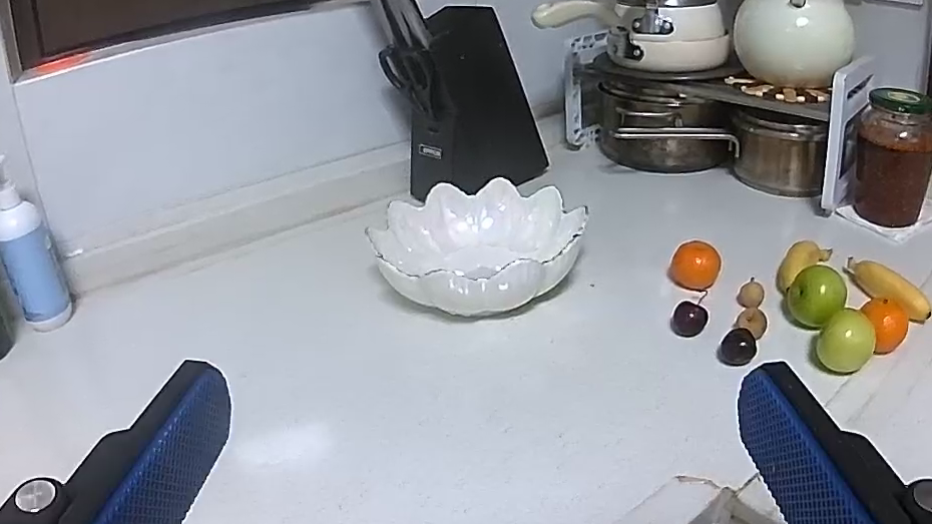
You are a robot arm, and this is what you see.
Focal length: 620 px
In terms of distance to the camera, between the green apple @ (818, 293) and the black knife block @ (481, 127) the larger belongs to the black knife block.
